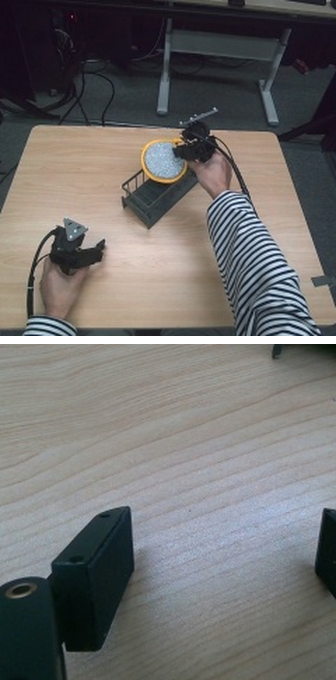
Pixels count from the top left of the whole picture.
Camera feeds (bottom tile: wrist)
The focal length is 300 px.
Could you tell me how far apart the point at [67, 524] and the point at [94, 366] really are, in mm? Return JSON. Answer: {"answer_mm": 95}
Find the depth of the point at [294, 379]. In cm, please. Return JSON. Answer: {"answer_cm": 15.4}
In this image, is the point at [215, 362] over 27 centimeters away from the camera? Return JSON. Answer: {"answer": false}
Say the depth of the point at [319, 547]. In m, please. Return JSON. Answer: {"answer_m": 0.090}
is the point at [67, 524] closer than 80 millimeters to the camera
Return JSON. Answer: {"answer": false}
